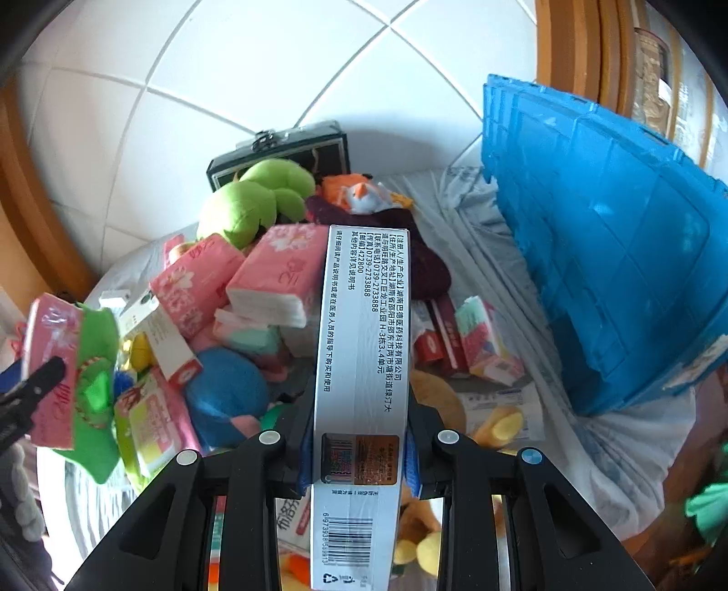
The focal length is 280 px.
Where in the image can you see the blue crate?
[605,245]

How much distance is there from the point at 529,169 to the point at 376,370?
297 millimetres

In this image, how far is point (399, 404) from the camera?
86 mm

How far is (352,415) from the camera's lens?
0.085 meters

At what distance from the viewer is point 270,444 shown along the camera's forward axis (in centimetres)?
7.1

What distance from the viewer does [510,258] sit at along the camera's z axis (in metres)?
0.366

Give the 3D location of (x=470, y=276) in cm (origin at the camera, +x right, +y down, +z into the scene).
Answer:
(13.9, -4.5, 33.5)

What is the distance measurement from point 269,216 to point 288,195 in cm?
4.3

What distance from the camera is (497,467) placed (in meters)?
0.064

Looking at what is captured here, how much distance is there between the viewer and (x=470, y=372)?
0.781 feet

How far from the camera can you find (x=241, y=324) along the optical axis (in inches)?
9.99

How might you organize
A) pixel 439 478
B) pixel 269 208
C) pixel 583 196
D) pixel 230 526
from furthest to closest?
pixel 269 208, pixel 583 196, pixel 439 478, pixel 230 526

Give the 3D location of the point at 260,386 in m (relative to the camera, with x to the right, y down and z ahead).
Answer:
(-0.089, 0.066, 0.238)

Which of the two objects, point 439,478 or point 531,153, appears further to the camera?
point 531,153

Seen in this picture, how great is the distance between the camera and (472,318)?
25.6 cm

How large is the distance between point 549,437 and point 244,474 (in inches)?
10.71

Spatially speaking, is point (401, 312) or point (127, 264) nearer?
point (401, 312)

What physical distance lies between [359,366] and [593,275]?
0.653 feet

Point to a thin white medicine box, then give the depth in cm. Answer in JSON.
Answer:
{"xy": [364, 355], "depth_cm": 8.9}
